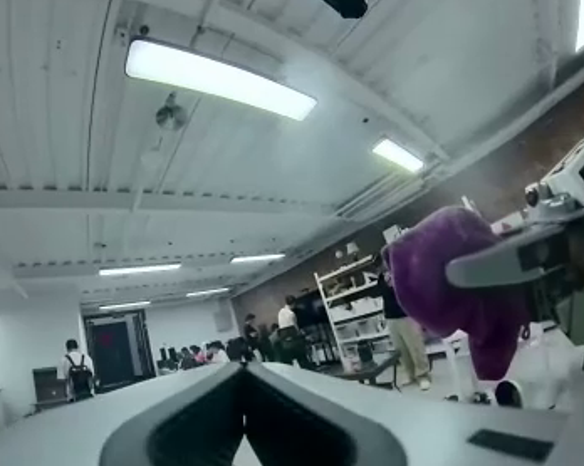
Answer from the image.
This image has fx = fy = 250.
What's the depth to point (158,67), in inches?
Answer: 39.5in
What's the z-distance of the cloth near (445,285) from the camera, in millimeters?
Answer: 206mm
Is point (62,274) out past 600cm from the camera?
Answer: No
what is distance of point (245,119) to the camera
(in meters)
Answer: 2.069m
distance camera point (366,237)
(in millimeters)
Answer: 5156mm
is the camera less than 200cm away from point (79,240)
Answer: No
